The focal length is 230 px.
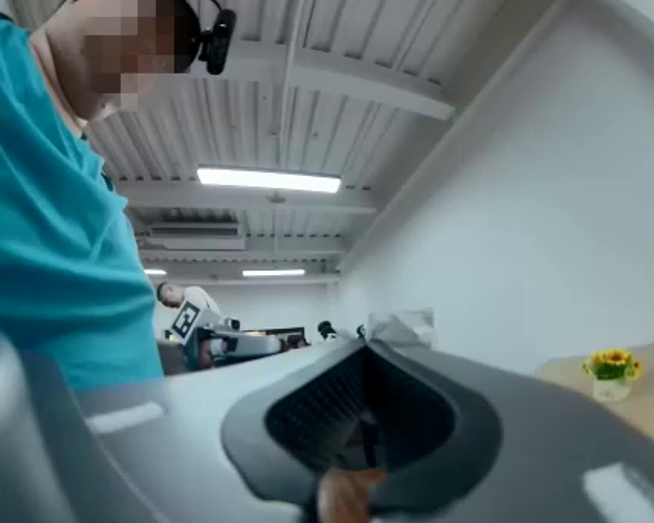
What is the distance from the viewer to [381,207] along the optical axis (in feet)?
9.179

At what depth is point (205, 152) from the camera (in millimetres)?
2133

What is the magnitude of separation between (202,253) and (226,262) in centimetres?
60.7

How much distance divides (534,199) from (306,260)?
409.8cm

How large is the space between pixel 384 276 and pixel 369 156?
1.654 metres

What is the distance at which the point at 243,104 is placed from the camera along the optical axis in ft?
5.416

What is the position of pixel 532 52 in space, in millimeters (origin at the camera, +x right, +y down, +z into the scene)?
(1236, -1286, 721)

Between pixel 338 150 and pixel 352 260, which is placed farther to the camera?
pixel 352 260

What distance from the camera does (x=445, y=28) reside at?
0.971 m

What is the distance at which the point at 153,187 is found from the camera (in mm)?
2429

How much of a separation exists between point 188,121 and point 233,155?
566 millimetres

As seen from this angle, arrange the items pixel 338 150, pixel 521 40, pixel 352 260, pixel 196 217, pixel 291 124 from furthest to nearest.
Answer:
pixel 352 260
pixel 196 217
pixel 338 150
pixel 291 124
pixel 521 40

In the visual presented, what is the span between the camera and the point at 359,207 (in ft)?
9.327

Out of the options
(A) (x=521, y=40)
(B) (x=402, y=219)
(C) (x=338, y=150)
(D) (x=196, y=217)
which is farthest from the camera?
(D) (x=196, y=217)

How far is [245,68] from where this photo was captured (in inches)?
44.55

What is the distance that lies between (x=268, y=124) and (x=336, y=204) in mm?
1239

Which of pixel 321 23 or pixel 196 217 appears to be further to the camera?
pixel 196 217

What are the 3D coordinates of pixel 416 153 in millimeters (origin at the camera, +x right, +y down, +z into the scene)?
(849, -1043, 1958)

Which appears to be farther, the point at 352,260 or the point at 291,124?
the point at 352,260

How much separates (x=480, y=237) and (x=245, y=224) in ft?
11.210

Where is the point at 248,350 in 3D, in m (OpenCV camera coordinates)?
(-0.109, 0.123, 0.310)

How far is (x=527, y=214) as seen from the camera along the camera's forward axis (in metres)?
1.066

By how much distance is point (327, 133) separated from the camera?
2.024m
